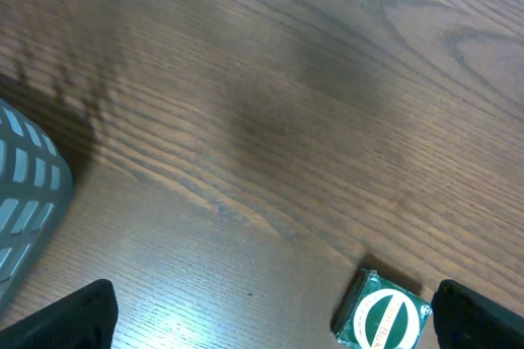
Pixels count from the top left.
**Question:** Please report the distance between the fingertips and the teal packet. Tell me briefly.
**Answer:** About 0.21 m from the teal packet.

